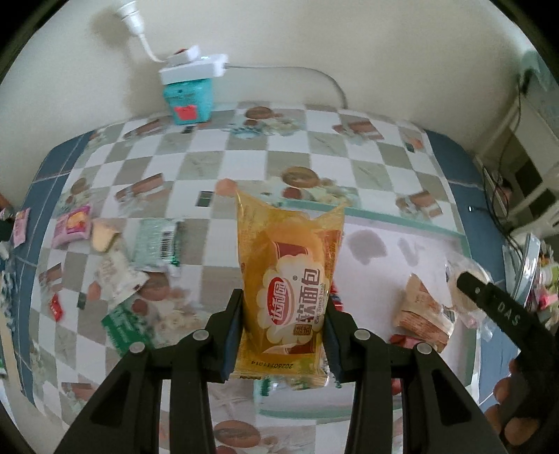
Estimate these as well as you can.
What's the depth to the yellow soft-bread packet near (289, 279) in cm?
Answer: Approximately 8.5 cm
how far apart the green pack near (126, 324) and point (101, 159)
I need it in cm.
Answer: Approximately 34.1 cm
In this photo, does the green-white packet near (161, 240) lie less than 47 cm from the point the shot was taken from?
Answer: Yes
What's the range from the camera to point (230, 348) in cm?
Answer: Approximately 7.4 cm
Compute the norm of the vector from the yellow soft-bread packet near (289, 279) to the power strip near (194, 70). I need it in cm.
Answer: Approximately 34.8 cm
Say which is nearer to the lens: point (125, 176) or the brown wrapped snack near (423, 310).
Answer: The brown wrapped snack near (423, 310)
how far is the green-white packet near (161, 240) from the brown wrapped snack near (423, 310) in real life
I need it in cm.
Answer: Approximately 29.9 cm
